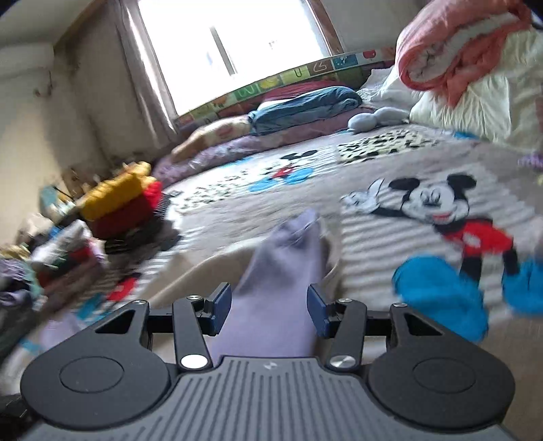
Compute the depth of the spot at (474, 198) in camera coordinates. Tell me briefly.
0.28 meters.
Please tell me the depth of the spot at (274, 19) as seen from the camera. Tell me briefly.
Approximately 1.32 meters.
Which one is more distant from the lens: the spot at (253, 228) or the spot at (231, 146)? Answer in a sentence.
The spot at (231, 146) is further away.
farther from camera: the spot at (176, 104) or the spot at (305, 81)? Answer in a sentence.
The spot at (176, 104) is more distant.
Depth to the spot at (205, 123), please. Answer in a sentence.
It's roughly 1.67 meters from the lens.
Based on this photo, what's the distance between the spot at (253, 228) and the spot at (305, 81)? Tell me briefly.
Around 1.36 meters, point to point.
Measure the straight-line distance from the spot at (176, 104) to the spot at (231, 146). Tell me briefly.
approx 0.87 meters
